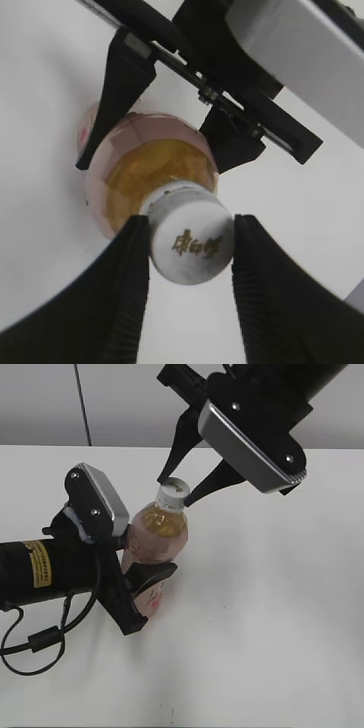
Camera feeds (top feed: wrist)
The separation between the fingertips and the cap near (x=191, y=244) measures 0.3 in.
